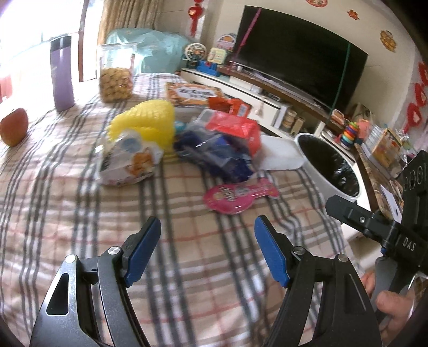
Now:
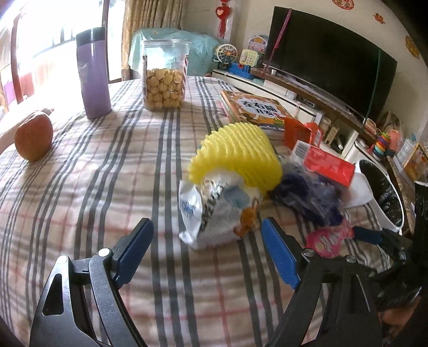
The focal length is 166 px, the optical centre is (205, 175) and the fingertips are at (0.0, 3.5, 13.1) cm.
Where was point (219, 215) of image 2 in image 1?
[115, 156]
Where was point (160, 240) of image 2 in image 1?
[84, 182]
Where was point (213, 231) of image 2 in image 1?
[110, 168]
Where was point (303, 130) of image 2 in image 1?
[226, 105]
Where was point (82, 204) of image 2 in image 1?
[42, 165]
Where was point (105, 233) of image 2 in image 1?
[52, 181]
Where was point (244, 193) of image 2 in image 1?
[138, 143]
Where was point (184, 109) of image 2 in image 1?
[131, 100]
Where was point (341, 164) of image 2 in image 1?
[242, 121]
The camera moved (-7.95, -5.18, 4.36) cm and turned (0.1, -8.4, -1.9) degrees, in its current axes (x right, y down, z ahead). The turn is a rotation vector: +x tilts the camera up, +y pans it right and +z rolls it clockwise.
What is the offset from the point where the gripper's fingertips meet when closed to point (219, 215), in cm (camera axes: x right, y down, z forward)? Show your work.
In image 1: (115, 156)
Lens distortion: too large to triangulate
Depth by eye: about 12.2 cm
Right of the camera = (x - centre x) * depth / focal length = (219 - 205) * 12.2 / 166 = 1.0 cm
Down from the camera = (y - centre y) * depth / focal length = (215 - 175) * 12.2 / 166 = 2.9 cm
From the fingertips = (right, down, depth) - fingertips = (1.0, 2.9, 12.2) - (0.0, 3.5, 13.1) = (1.0, -0.6, -0.9) cm
Between the fingers? yes
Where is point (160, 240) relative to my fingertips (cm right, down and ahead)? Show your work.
In image 1: (84, 182)
Lens distortion: noticeable, but triangulation still works here
With the camera's turn undone = (84, 182) rotated by (-0.1, 8.4, 1.9) degrees = (118, 178)
Parallax in y = 178 - 240 = -62 px
Pixels from centre = 178 - 175 = 3 px
Depth = (focal length * move down - pixels from centre * move ahead) / parallax = (166 * (-5.18) - 3 * 4.36) / (-62) = (-859.88 - 13.08) / (-62) = -872.96 / (-62) = 14.1 cm
Right of the camera: about -4.2 cm
Down from the camera: about 5.9 cm
From the fingertips = (right, down, depth) - fingertips = (-4.2, 5.9, 14.1) - (0.0, 3.5, 13.1) = (-4.2, 2.4, 1.0) cm
Between the fingers? no
